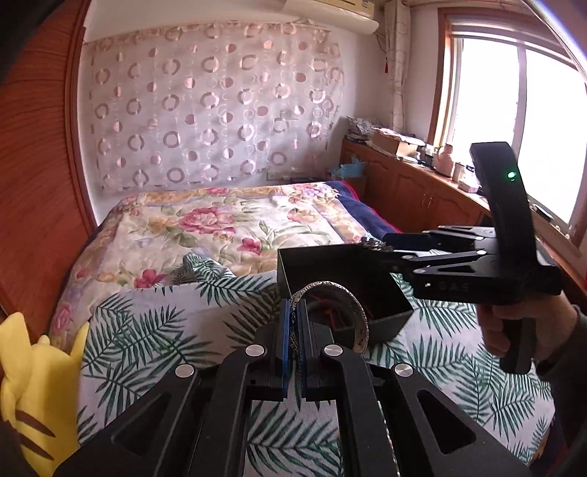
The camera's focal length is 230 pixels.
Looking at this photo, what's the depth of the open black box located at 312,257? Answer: 0.292 meters
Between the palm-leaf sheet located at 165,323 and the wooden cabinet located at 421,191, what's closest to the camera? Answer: the palm-leaf sheet
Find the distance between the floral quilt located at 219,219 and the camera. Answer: 0.997 meters
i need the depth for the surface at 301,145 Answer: 1.921 meters
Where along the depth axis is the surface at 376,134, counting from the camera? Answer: 1.628 meters
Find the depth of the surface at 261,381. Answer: 0.067 meters
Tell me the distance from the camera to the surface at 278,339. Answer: 0.088 meters
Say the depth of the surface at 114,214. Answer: 0.898 meters
